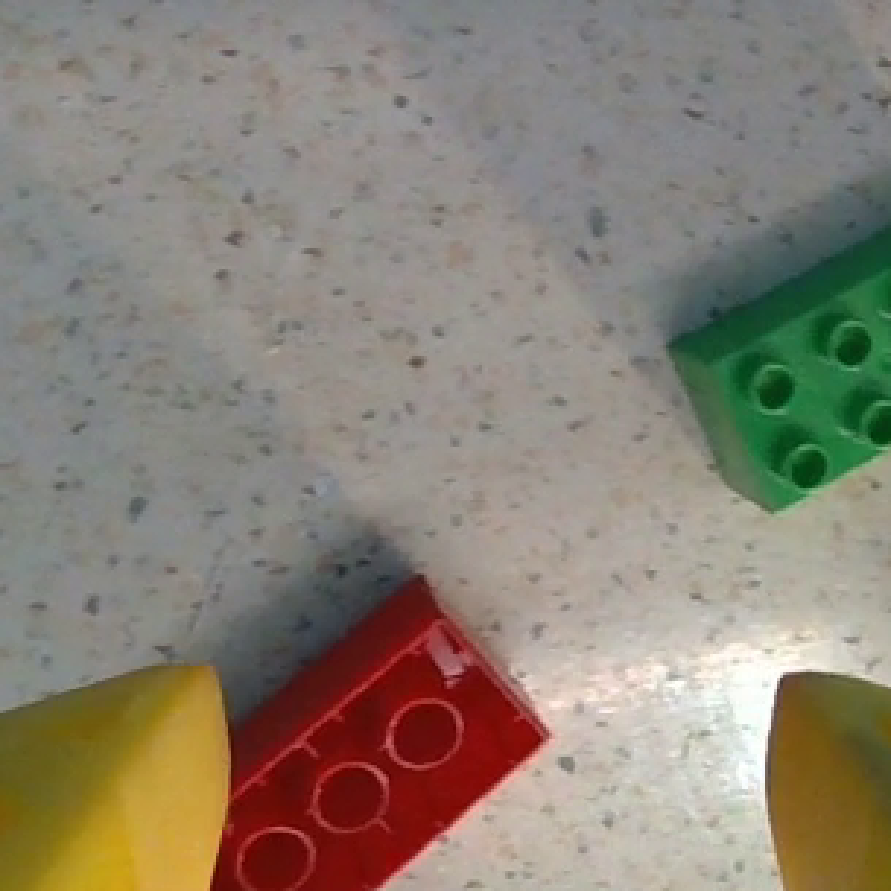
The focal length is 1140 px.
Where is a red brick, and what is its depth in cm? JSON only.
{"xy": [372, 772], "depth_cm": 18.8}
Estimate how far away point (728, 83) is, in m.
0.21
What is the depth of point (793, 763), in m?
0.09
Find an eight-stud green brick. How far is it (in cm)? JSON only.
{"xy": [866, 346], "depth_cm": 19.8}
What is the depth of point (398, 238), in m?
0.20
